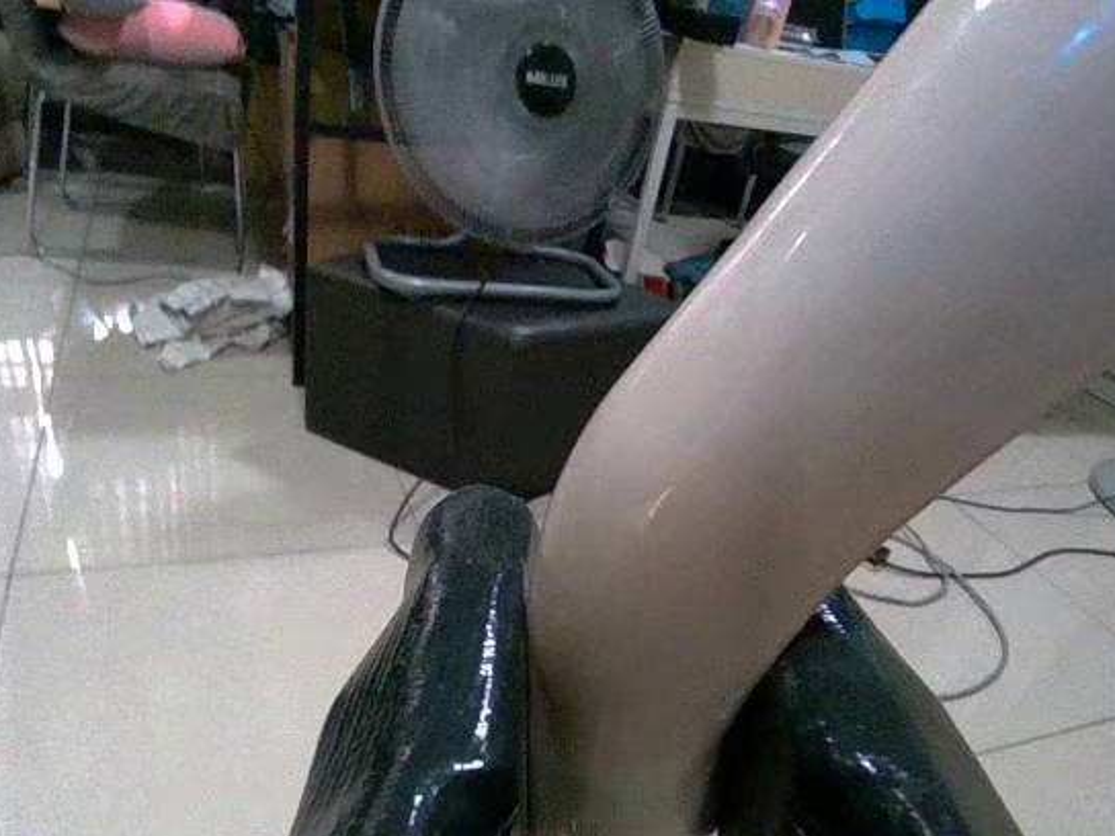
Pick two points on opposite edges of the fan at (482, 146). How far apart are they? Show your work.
Actual span ≈ 36.7 cm
Opposite edges: (390, 143), (644, 152)
Apparent span = √((644 − 390)² + (152 − 143)²) = 254 px
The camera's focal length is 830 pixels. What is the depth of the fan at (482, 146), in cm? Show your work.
Distance from the camera = focal length × actual span / apparent span = 830 × 36.7 / 254 = 119.9 cm
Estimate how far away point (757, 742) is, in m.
0.06
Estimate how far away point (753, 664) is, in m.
0.06
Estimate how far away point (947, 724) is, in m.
0.06
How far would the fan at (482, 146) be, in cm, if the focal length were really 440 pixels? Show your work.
Distance from the camera = focal length × actual span / apparent span = 440 × 36.7 / 254 = 63.6 cm
